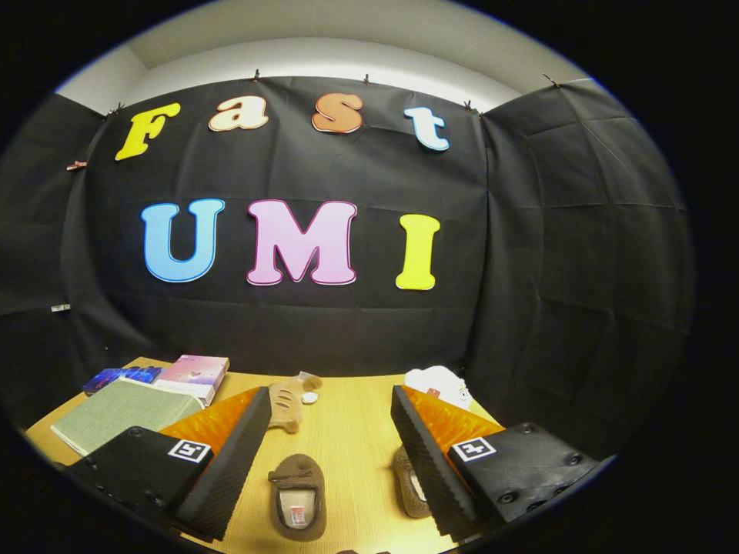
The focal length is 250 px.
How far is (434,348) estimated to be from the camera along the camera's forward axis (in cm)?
94.7

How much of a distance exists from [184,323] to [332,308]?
0.540 meters

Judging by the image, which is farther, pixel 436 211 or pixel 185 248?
pixel 436 211

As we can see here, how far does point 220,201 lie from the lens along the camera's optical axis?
698 mm

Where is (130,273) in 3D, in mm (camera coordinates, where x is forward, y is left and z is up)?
(622, 875, 29)

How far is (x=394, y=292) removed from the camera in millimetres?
882

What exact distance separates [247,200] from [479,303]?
996 mm

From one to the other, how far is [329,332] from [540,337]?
76.2cm

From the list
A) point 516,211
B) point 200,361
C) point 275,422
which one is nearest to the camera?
point 275,422

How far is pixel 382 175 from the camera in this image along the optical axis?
0.839m

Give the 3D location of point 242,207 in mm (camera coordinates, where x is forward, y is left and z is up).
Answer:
(722, 407, 268)

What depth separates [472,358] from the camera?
98.5 centimetres

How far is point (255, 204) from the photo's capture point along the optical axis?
2.403 ft

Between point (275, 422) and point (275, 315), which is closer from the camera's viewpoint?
point (275, 422)

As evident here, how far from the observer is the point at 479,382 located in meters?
0.919

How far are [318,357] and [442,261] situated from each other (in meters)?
0.601

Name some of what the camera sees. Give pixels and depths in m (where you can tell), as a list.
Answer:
- wooden table (345,431): 0.461 m
- green storage box (125,412)

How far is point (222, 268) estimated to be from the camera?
72.2 cm
